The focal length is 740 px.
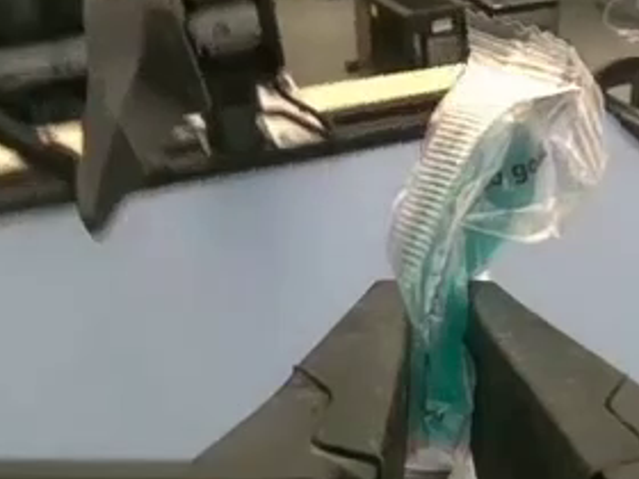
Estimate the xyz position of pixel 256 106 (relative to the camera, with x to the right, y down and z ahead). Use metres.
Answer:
(-0.057, -0.125, 0.685)

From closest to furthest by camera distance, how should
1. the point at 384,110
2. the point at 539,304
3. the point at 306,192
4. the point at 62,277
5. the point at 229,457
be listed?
the point at 229,457
the point at 539,304
the point at 62,277
the point at 306,192
the point at 384,110

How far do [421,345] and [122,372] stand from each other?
0.401 meters

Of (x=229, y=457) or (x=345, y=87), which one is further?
(x=345, y=87)

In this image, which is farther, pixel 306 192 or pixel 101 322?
pixel 306 192

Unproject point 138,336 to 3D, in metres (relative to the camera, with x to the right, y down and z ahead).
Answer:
(-0.118, 0.062, 0.502)

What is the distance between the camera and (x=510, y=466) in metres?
0.082

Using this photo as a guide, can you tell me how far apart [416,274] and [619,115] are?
0.666 meters

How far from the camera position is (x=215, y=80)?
0.971ft

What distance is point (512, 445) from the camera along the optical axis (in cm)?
8.0

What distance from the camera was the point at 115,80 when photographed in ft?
0.799

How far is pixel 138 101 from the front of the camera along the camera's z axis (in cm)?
25.3

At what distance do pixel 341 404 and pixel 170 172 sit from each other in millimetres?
623

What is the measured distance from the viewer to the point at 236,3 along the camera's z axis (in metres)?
0.274

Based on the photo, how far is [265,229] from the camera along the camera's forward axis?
599 mm

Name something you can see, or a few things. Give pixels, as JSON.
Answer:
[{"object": "clear wrapper", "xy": [491, 176]}]

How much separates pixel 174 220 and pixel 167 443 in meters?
0.240

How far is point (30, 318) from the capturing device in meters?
0.531
